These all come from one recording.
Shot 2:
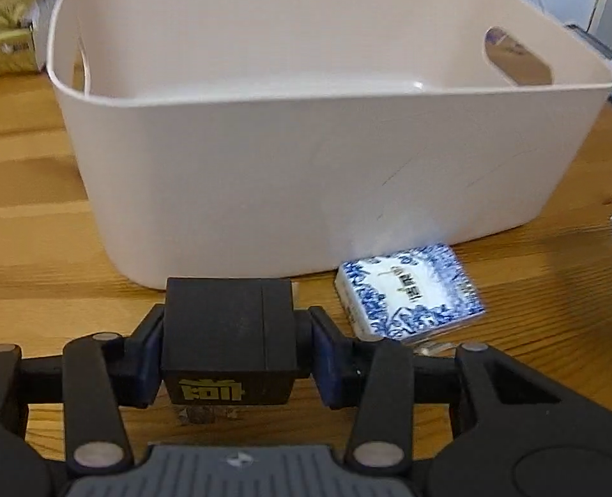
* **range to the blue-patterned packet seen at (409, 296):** 0.218 m.
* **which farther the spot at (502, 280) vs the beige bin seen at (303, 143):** The spot at (502, 280).
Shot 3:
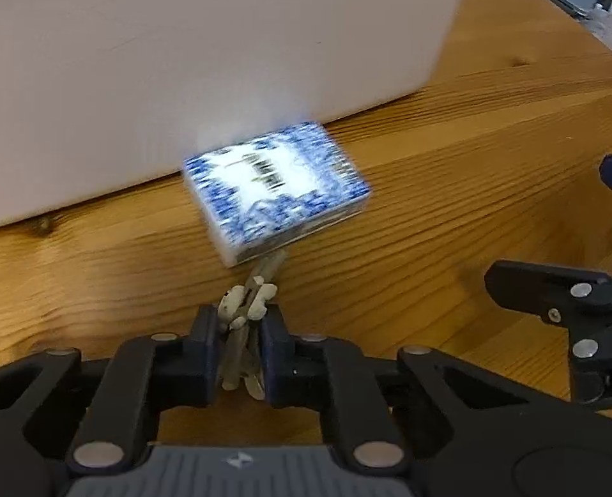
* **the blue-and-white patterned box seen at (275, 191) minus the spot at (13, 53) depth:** 0.073 m.
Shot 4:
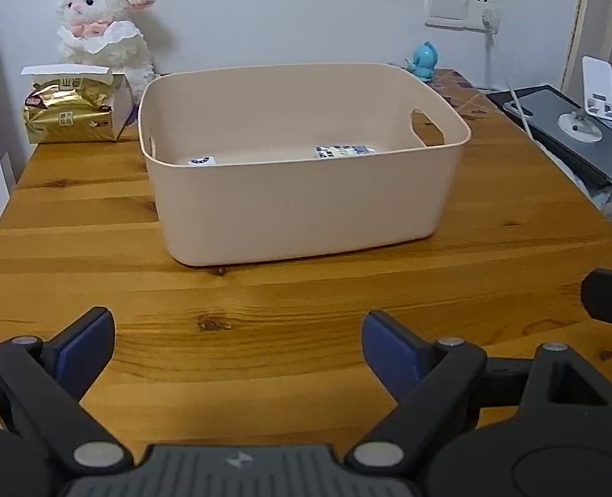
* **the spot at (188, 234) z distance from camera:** 0.379 m.
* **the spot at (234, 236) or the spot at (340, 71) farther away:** The spot at (340, 71).
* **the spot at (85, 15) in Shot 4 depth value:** 0.561 m.
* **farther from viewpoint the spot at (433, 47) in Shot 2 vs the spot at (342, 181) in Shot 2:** The spot at (433, 47) in Shot 2.
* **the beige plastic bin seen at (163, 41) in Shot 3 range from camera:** 0.130 m.
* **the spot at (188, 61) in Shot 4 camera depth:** 0.753 m.
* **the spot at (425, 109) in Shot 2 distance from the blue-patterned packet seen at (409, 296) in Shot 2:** 0.091 m.
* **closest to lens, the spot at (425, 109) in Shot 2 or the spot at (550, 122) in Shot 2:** The spot at (425, 109) in Shot 2.
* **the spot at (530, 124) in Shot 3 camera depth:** 0.262 m.
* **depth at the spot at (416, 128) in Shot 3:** 0.243 m.
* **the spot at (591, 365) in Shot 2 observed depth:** 0.228 m.
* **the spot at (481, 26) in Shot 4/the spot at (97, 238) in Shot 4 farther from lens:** The spot at (481, 26) in Shot 4.
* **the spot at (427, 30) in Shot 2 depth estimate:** 0.352 m.
